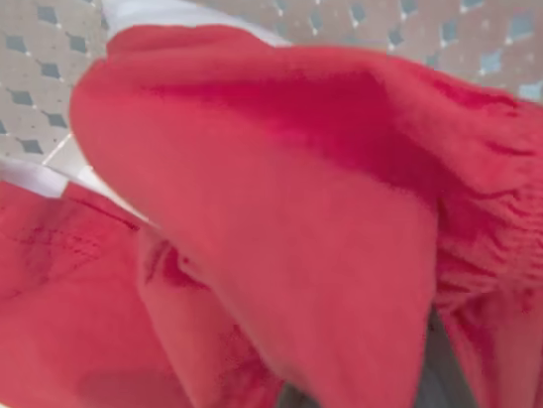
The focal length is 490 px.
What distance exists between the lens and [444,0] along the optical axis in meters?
0.101

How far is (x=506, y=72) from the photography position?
0.338 ft

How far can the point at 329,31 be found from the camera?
0.441 feet

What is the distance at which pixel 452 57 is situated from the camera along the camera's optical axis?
11.2 centimetres

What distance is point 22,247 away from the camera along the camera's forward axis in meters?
0.209

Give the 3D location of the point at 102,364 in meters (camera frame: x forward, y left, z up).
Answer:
(0.184, 0.058, -0.056)

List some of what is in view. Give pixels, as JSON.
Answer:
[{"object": "clothing", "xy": [307, 179]}]

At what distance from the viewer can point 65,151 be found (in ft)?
0.689

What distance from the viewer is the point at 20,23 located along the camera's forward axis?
0.162 meters

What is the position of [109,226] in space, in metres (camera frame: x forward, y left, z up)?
(0.205, 0.061, -0.009)

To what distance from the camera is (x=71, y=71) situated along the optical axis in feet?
0.614
